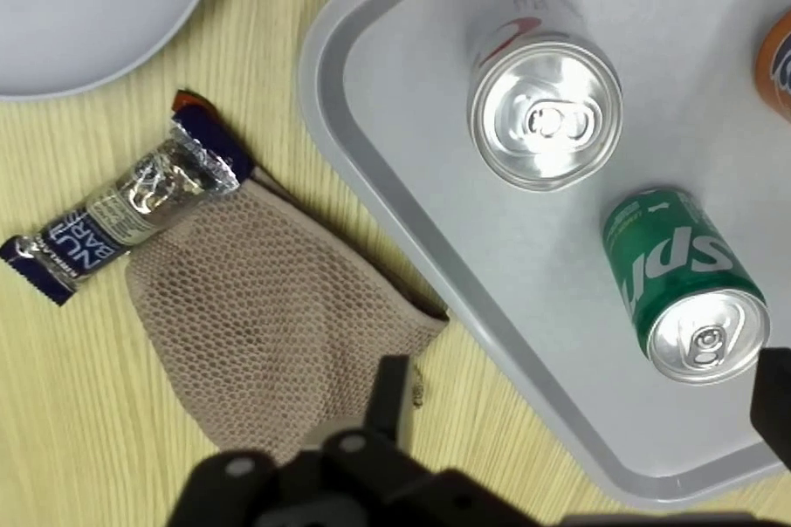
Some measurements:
If this photo were flipped vertically, which side would the silver Coke can at (x=545, y=92) be on, left or right?
right
From the camera's view, which of the two is not the rightmost: the green Sprite can at (x=691, y=296) or the silver Coke can at (x=545, y=92)?
the silver Coke can
